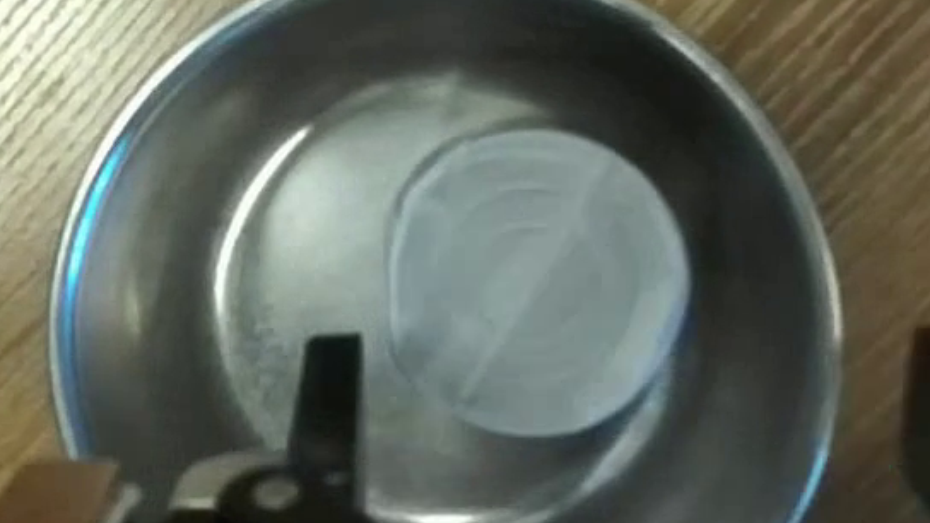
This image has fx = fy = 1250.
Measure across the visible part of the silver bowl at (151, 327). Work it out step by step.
True size: about 11.6 cm
Opposite edges: (105, 139), (835, 413)
Size in pixels = sqrt((835 - 105)^2 + (413 - 139)^2) = 780 px
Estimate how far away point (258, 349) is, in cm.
23.5
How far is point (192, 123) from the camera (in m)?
0.202
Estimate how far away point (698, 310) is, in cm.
21.9
